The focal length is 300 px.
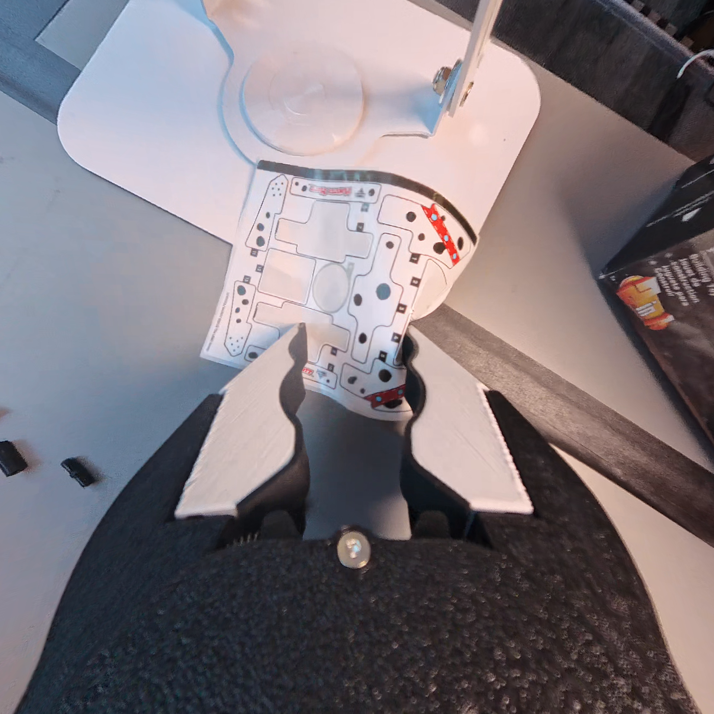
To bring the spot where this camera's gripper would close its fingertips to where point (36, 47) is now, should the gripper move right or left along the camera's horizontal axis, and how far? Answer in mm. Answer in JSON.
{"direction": "left", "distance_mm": 176}

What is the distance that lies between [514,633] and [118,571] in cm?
6.5

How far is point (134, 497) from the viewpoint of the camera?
0.063m

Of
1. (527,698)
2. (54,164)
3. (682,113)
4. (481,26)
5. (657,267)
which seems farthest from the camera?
(682,113)

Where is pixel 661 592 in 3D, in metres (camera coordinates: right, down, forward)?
(0.151, 0.118, 0.149)

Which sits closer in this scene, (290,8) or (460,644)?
(460,644)

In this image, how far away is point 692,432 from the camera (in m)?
0.157

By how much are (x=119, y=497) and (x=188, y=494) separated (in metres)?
0.014

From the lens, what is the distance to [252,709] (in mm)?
37

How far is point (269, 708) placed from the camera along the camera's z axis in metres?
0.037

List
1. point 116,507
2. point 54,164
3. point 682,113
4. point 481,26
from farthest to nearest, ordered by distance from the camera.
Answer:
point 682,113 > point 54,164 > point 481,26 > point 116,507

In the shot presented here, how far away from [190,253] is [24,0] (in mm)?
175

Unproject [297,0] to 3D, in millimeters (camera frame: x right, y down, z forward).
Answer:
(-32, -194, 164)

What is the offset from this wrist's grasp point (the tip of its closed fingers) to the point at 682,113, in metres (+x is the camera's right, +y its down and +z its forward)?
(0.996, -0.729, 0.763)

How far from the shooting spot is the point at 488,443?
7.6 centimetres

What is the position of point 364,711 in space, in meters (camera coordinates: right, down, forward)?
(0.001, 0.043, 0.036)

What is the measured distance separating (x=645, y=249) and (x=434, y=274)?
0.325 feet

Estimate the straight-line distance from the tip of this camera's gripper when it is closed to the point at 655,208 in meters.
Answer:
0.180

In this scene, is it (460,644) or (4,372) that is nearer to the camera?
(460,644)

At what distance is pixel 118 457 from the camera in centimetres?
14.8

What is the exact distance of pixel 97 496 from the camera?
0.481 feet

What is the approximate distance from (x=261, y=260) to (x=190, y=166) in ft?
0.208

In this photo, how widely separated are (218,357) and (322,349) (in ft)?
0.174

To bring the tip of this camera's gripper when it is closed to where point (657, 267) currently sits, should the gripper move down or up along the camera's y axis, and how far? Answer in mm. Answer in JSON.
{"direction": "up", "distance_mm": 25}

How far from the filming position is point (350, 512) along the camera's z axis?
14.9 centimetres

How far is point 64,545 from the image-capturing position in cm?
14.4
